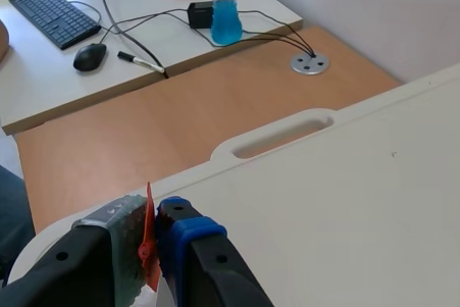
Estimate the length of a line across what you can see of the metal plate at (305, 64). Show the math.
Actual size ≈ 7.3 cm
Edge pixels: (291, 62), (328, 65)
Size in the image = sqrt((328 - 291)^2 + (65 - 62)^2) = 37 px
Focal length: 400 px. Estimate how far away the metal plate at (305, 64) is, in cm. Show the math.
Distance = focal length * actual size / size in the image = 400 * 7.3 / 37 = 78.9 cm
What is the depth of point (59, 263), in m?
0.086
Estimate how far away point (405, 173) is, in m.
0.328
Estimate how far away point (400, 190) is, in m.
0.318
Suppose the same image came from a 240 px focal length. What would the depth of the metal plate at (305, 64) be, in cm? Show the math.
Distance = focal length * actual size / size in the image = 240 * 7.3 / 37 = 47.4 cm
